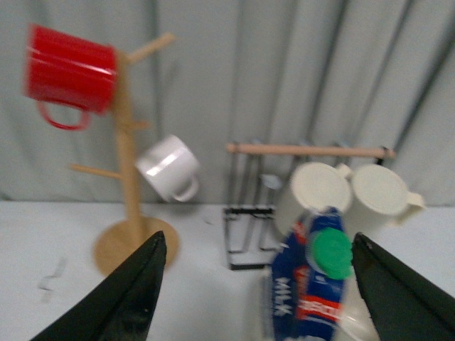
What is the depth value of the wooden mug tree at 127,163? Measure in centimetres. 34.3 centimetres.
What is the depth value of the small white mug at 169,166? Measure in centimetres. 36.4 centimetres.
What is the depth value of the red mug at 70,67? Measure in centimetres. 24.7 centimetres.
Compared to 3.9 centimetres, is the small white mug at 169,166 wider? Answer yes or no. Yes.
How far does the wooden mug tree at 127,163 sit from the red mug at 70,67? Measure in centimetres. 12.7 centimetres.
